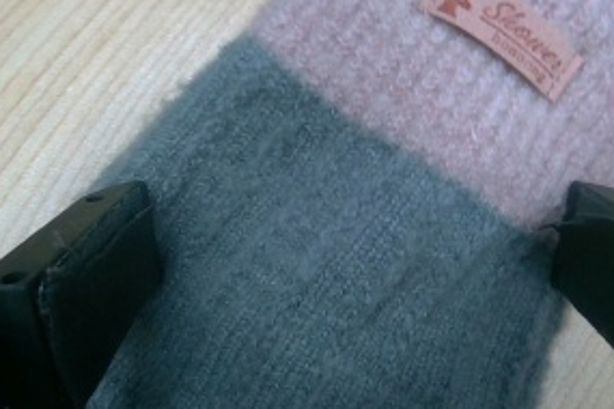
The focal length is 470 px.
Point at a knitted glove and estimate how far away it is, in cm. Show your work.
Position in the image: (358, 160)
Endpoints: (141, 140), (557, 324)
Size in the image = √((557 − 141)² + (324 − 140)²) = 455 px
Actual size ≈ 10.0 cm
Distance from the camera = focal length × actual size / size in the image = 470 × 10.0 / 455 = 10.3 cm
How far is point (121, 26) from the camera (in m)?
0.123
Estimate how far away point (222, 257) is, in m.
0.095
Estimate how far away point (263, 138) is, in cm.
10.1
